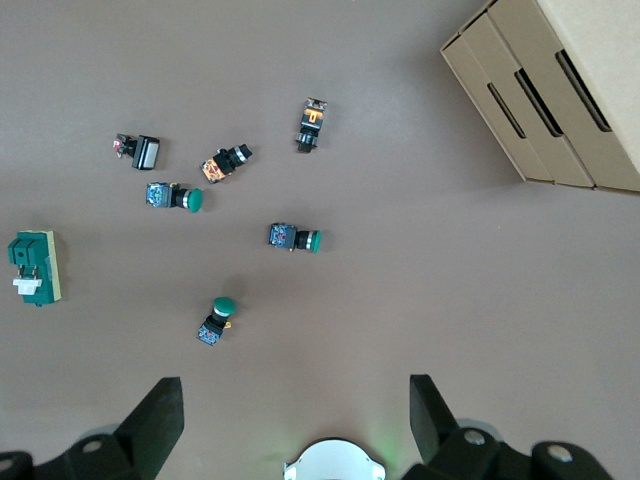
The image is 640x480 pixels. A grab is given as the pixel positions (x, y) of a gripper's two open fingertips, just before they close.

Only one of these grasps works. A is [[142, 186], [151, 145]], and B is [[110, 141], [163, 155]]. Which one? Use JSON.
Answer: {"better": "B", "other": "finger_hits_object"}

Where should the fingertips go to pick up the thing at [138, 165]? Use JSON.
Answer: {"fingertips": [[132, 170], [142, 127]]}

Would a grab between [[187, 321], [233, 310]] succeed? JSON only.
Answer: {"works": false, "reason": "finger_hits_object"}

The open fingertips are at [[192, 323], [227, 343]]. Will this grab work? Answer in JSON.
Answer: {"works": true}

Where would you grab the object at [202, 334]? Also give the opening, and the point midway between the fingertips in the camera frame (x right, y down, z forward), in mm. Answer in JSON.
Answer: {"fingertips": [[195, 323], [241, 312]], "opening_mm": 83, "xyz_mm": [-176, 129, 657]}

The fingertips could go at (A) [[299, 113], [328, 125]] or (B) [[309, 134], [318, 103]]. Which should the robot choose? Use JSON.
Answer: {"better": "A", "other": "too_narrow"}

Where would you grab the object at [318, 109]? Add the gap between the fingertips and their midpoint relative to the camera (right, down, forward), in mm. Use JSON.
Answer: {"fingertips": [[295, 124], [327, 130]], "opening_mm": 50, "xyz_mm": [-16, -173, 586]}

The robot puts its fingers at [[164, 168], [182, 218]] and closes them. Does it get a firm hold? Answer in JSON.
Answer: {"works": true}

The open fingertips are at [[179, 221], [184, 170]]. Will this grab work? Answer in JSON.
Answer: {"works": true}

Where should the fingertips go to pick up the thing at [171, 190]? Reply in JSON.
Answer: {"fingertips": [[176, 212], [179, 177]]}

